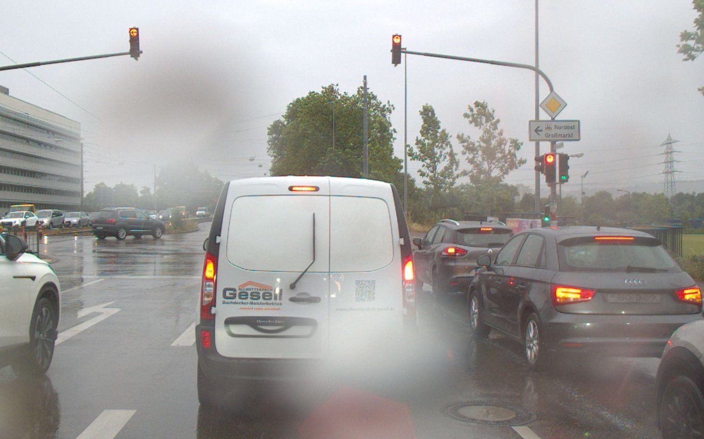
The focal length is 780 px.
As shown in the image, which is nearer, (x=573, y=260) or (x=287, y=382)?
(x=287, y=382)

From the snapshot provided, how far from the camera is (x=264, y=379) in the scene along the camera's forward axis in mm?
5685

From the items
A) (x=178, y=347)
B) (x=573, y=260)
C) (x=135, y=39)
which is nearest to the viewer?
(x=178, y=347)

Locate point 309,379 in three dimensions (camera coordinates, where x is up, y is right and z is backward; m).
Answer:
(-1.11, -0.31, -5.64)

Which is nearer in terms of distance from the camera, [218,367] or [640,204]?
[218,367]

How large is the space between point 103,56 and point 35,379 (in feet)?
57.2

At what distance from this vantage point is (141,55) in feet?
73.3

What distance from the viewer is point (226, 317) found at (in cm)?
571

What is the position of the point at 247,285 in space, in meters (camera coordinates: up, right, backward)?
(-0.46, -0.77, -5.72)

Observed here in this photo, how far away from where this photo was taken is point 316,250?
18.9 feet

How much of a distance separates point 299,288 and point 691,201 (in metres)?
19.6

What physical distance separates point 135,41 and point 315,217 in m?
18.3

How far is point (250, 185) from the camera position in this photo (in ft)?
19.1

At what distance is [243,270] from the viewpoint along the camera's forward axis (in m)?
5.75

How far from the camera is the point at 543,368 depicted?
774 centimetres

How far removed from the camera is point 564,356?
7.41 metres

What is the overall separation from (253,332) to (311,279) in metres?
0.57

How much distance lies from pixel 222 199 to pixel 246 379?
1.28 m

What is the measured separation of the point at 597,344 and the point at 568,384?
0.46 metres

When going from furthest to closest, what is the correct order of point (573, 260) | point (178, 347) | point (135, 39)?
point (135, 39), point (573, 260), point (178, 347)

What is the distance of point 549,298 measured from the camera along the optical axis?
7440 millimetres

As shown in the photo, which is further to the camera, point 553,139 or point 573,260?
point 553,139

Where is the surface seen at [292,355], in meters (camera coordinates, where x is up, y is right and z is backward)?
(-0.96, -0.44, -5.69)
